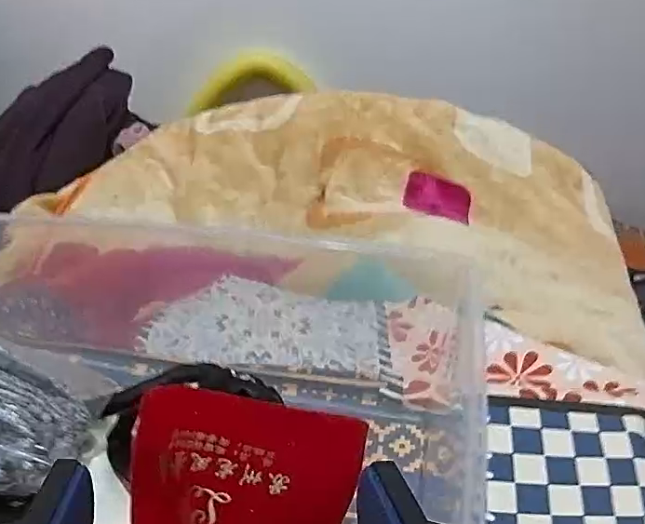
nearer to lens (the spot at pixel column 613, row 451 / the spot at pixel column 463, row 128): spot at pixel column 613, row 451
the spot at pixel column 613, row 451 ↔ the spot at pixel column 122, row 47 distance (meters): 1.59
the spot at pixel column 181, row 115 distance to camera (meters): 1.58
